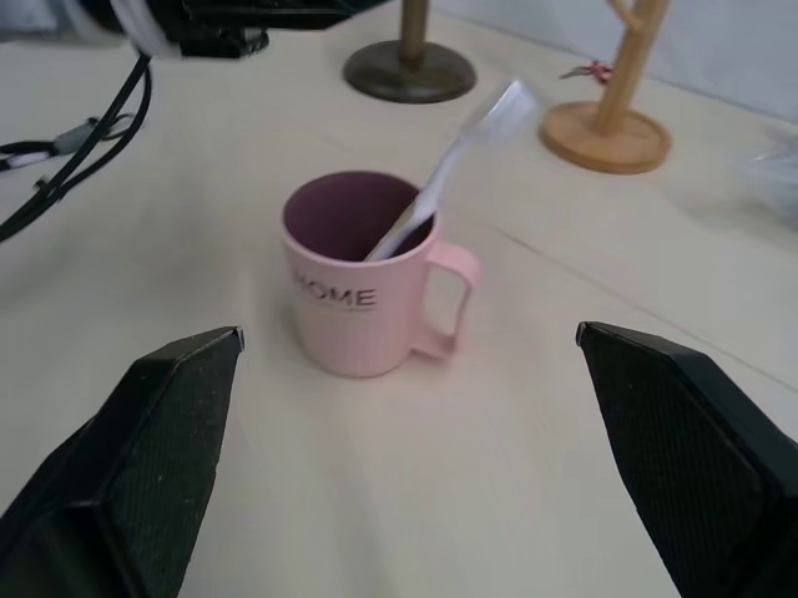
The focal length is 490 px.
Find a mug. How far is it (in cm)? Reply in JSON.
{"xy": [358, 308], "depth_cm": 23.7}
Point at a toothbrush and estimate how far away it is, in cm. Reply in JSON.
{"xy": [494, 123], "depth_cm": 22.3}
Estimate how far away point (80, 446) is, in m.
0.060
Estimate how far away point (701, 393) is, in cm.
6.8
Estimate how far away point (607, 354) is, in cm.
9.3
